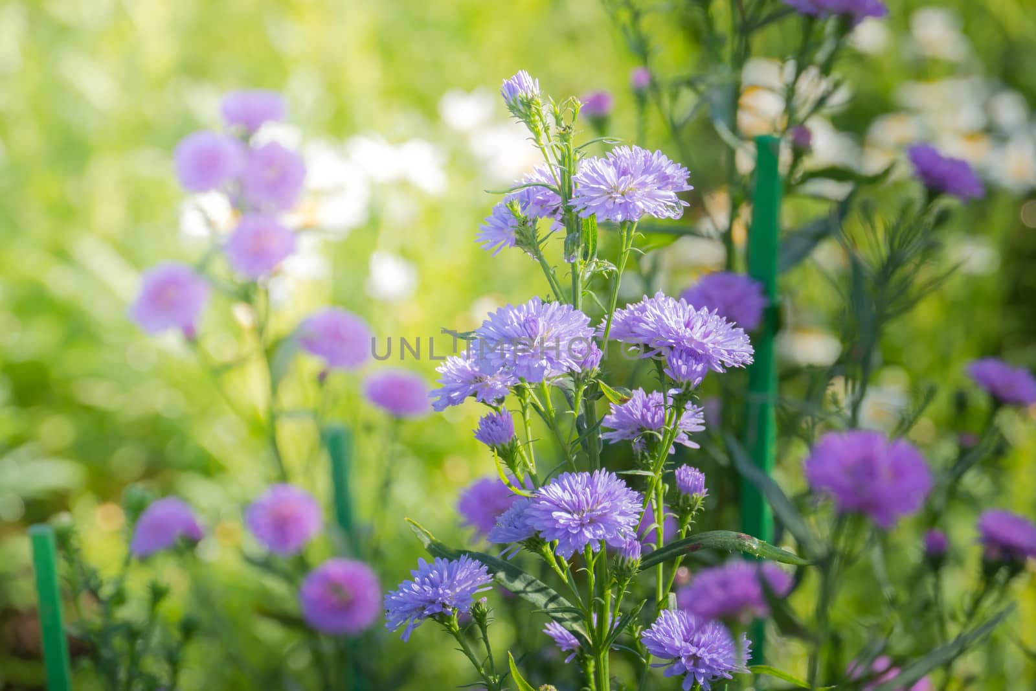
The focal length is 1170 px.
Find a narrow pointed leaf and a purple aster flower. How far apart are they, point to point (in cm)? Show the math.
Narrow pointed leaf: pixel (721, 543), depth ~ 33.9 cm
Purple aster flower: pixel (682, 336), depth ~ 32.1 cm
Gap across the image ~ 6.1 cm
Depth gap = 33.9 - 32.1 = 1.8 cm
Straight-line distance = sqrt(gap across the image**2 + depth gap**2) = sqrt(6.1**2 + 1.8**2) = 6.4 cm
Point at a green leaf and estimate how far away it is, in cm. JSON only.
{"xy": [510, 580], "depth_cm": 34.3}
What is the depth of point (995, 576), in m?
0.500
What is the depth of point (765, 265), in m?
0.479
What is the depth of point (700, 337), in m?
0.323
